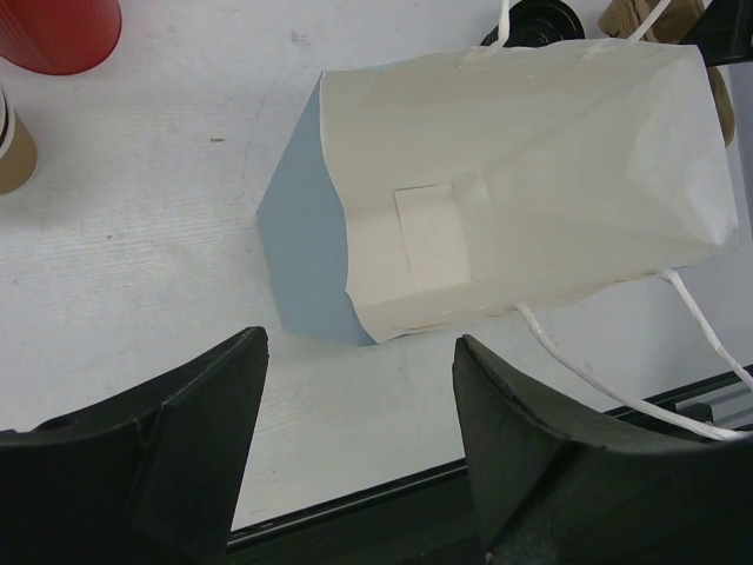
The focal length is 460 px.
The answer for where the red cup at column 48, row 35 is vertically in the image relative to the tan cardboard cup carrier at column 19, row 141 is up.
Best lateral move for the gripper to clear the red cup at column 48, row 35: right.
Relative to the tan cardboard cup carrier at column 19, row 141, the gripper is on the right.
